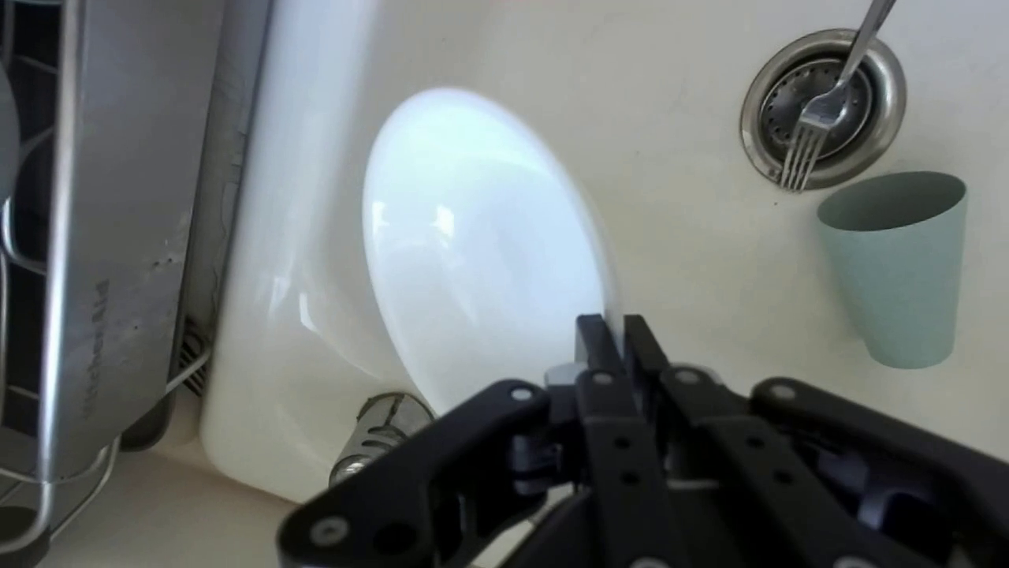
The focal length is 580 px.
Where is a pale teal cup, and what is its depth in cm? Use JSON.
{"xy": [891, 223], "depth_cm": 39.7}
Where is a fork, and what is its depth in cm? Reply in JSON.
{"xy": [824, 109], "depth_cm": 42.3}
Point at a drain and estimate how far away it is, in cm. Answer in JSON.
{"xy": [797, 76], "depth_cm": 41.5}
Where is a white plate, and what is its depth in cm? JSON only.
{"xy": [489, 265], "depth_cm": 20.2}
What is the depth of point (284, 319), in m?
0.309
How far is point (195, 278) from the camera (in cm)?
28.9
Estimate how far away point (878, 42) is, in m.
0.400
